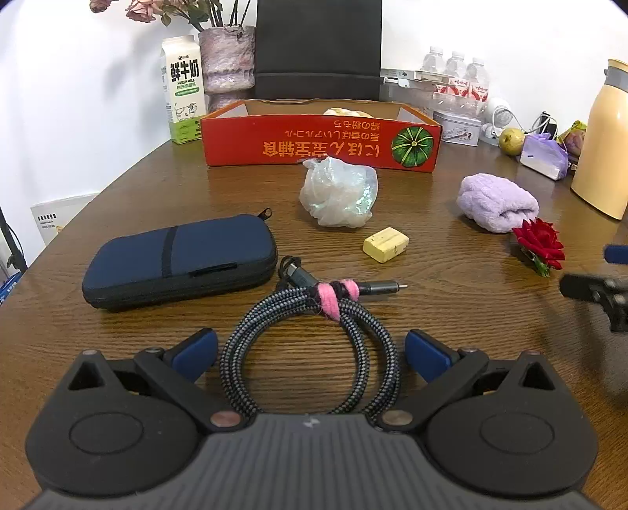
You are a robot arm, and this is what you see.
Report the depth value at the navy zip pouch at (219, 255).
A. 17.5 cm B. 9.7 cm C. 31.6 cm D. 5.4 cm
A
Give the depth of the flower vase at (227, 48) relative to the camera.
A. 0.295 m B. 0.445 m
B
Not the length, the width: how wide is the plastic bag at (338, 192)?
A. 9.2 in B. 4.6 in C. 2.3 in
C
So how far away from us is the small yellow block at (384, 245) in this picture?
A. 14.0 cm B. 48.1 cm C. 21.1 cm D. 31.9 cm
C
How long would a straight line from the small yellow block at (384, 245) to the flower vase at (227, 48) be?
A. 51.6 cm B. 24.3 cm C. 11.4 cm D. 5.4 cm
A
